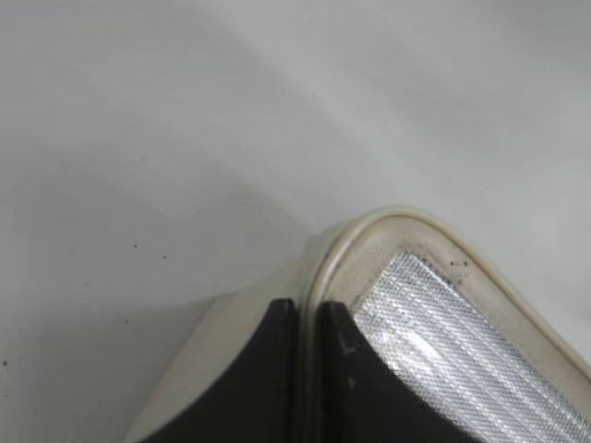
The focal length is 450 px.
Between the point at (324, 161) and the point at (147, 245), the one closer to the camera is the point at (147, 245).
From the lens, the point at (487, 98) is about 35.6 centimetres away.
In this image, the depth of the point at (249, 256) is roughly 24.8 centimetres.
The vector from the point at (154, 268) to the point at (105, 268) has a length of 2.2 centimetres.
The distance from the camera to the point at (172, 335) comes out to 22.2 centimetres.
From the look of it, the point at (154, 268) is 22.7 centimetres from the camera.
